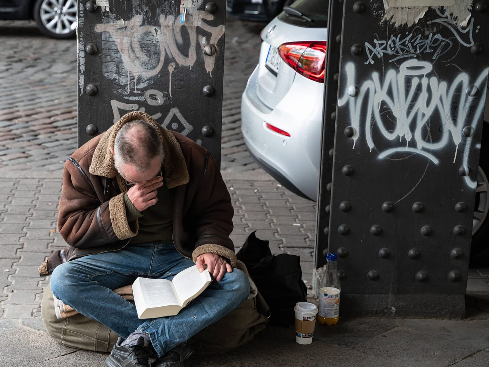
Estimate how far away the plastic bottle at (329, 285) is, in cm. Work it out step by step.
Opposite edges: (332, 252), (327, 325)
True size: about 37.8 cm
Size in the image = sqrt((332 - 327)^2 + (325 - 252)^2) = 73 px
Focal length: about 1470 px
Depth = focal length * true size / size in the image = 1470 * 37.8 / 73 = 761.2 cm
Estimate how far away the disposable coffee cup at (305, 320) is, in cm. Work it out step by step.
Opposite edges: (305, 301), (307, 344)
True size: about 21.3 cm
Size in the image = sqrt((307 - 305)^2 + (344 - 301)^2) = 43 px
Depth = focal length * true size / size in the image = 1470 * 21.3 / 43 = 728.2 cm
